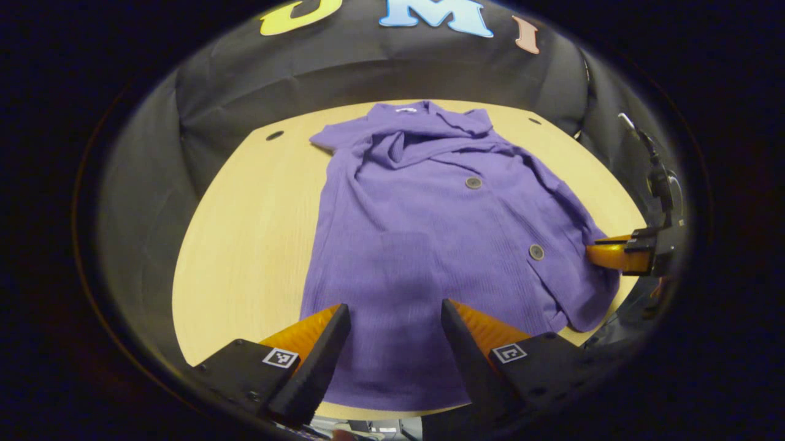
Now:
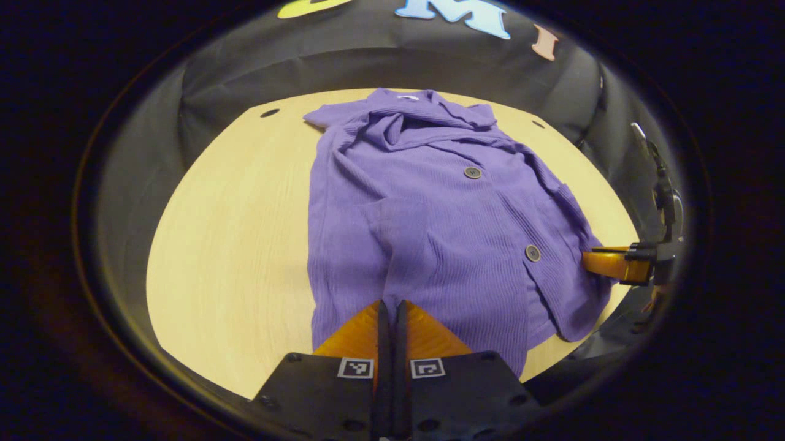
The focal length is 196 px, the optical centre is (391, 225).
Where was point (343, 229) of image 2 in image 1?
[363, 246]
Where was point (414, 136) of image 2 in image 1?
[417, 151]
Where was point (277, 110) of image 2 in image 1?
[281, 132]
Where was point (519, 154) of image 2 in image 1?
[517, 157]
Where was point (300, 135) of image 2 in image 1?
[308, 157]
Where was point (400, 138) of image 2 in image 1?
[404, 155]
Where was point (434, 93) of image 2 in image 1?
[430, 103]
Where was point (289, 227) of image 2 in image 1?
[312, 247]
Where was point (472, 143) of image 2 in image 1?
[471, 151]
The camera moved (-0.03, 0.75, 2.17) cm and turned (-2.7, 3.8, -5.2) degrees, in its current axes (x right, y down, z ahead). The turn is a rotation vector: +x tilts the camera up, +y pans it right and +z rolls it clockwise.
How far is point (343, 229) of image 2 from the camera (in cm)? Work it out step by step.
Same point in image 1: (363, 246)
Lens distortion: small
Corrected for the turn = (363, 246) rotated by (2.7, -3.8, 5.2) degrees = (348, 234)
Parallax in x = 348 − 343 = 5 px, too small to triangulate
Depth ≈ 17.9 cm
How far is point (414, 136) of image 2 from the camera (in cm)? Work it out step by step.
Same point in image 1: (417, 151)
Lens distortion: too large to triangulate
Depth ≈ 26.3 cm
